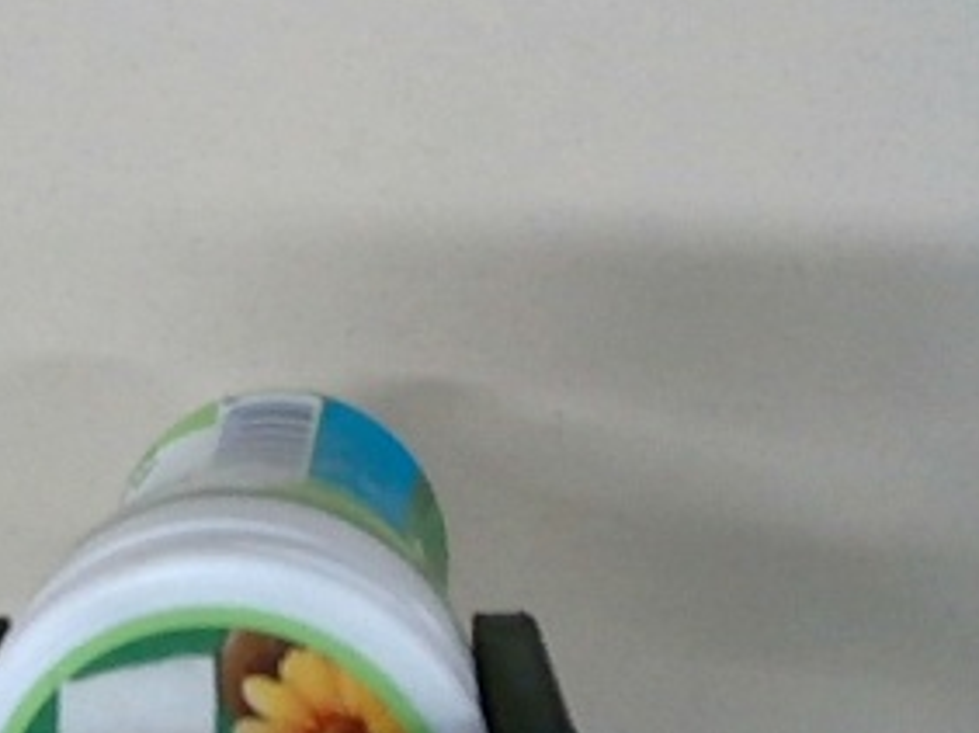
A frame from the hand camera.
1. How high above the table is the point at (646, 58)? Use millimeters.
approx. 0 mm
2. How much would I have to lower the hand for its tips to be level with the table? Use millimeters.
approx. 110 mm
